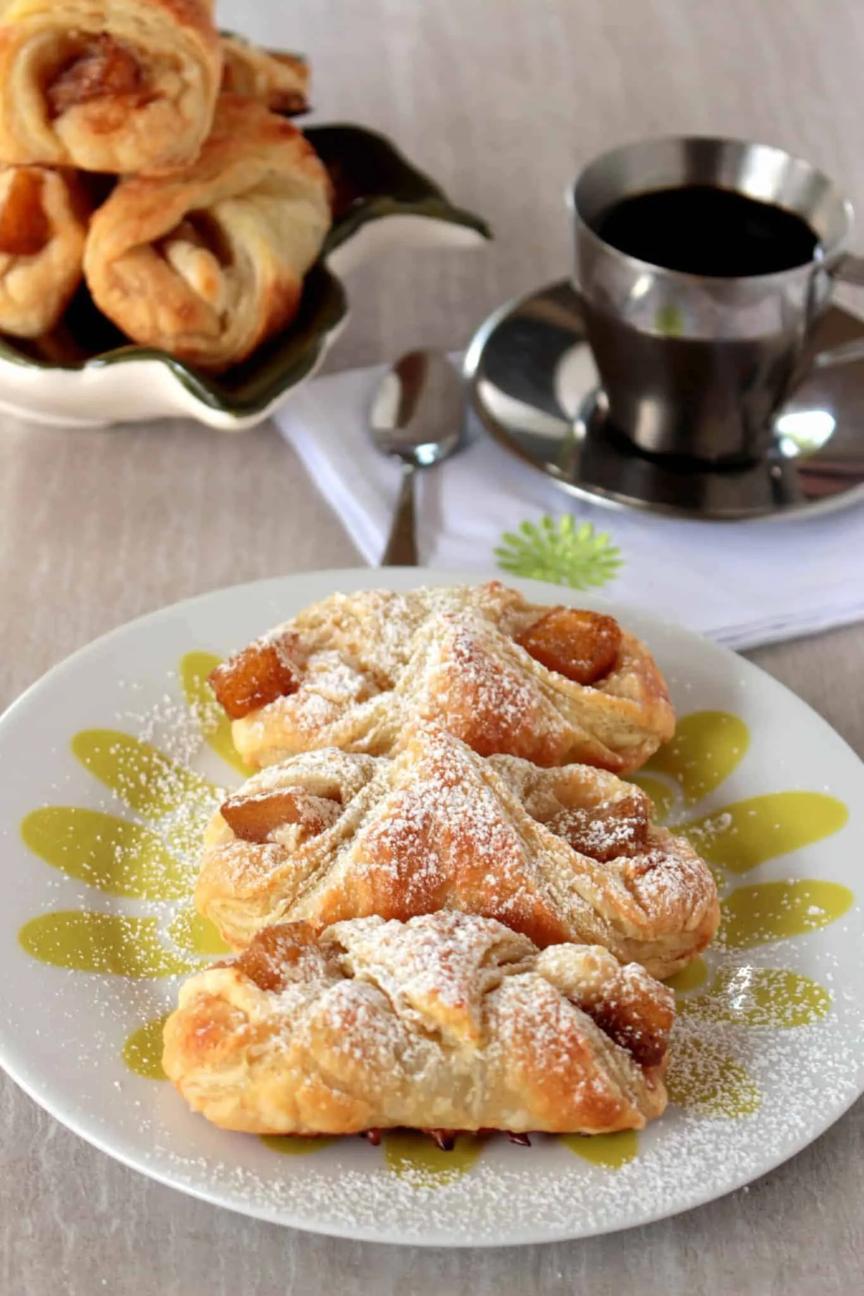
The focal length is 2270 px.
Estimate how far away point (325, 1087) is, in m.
0.389
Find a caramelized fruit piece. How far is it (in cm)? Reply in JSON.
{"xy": [277, 813], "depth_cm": 43.9}
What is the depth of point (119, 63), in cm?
53.7
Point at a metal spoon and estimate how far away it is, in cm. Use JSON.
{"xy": [416, 435], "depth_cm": 60.8}
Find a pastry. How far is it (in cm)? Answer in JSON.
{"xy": [456, 852], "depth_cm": 42.4}
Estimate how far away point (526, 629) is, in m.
0.493
